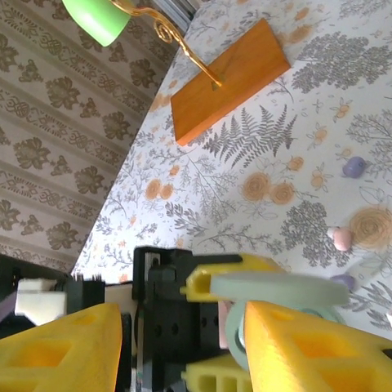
| forward gap from the jaw tips along the approach axis to the case lid near (279, 290) (mm) | 26 |
| sideways move to the case lid near (279, 290) (mm; positive means right) | +38 |
